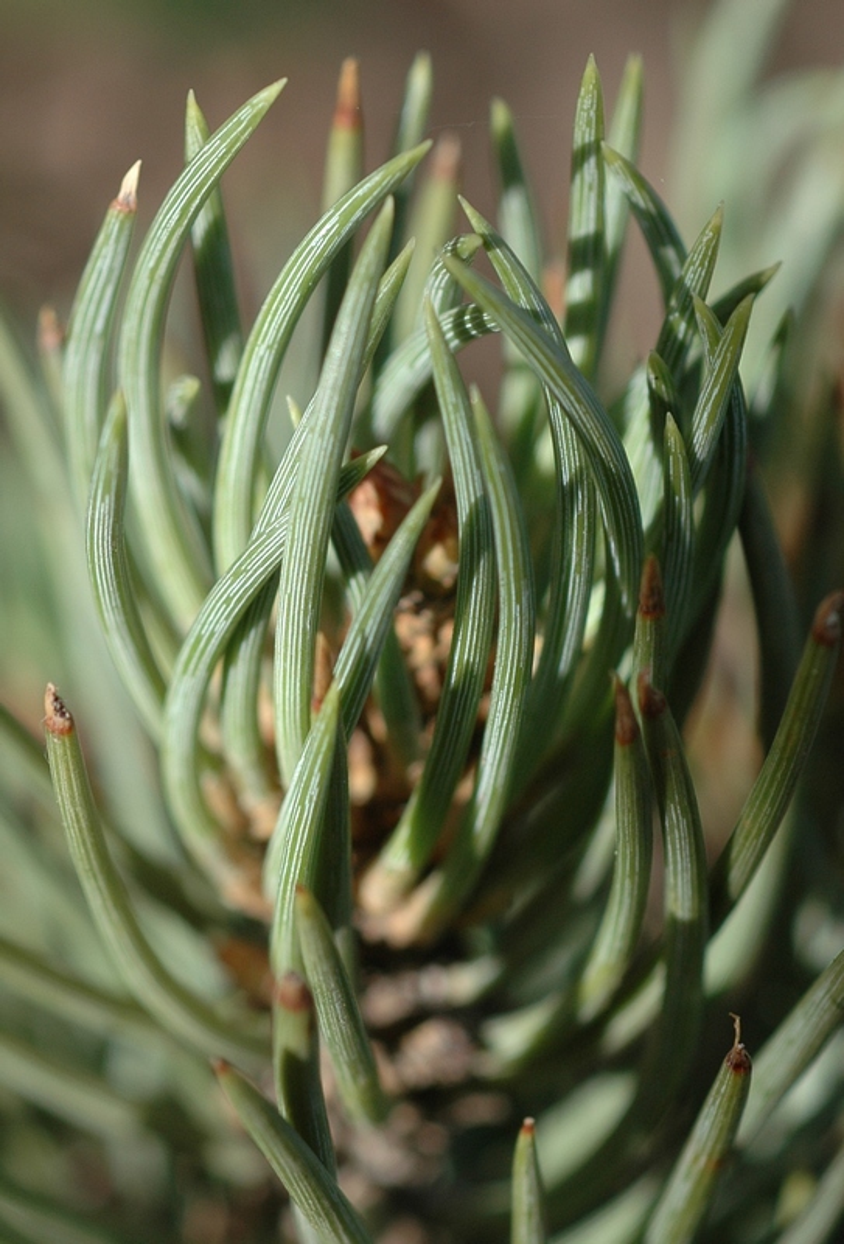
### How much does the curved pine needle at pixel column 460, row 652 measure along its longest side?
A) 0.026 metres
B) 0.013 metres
A

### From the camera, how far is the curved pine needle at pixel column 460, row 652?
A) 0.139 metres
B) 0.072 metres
B

